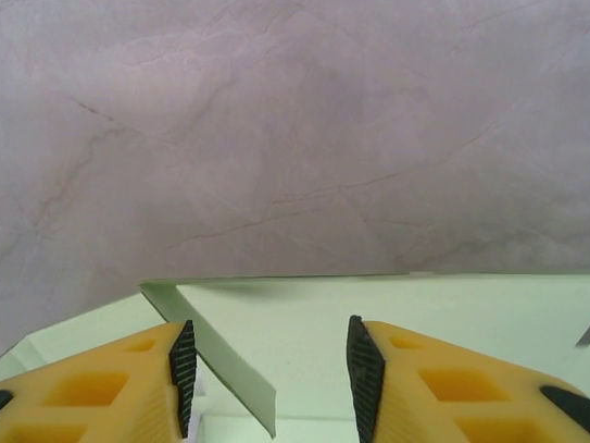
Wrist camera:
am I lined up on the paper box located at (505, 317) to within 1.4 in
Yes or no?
No
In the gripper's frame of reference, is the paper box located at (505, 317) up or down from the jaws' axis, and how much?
0.036 m down
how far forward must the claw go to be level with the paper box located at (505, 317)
0.046 m
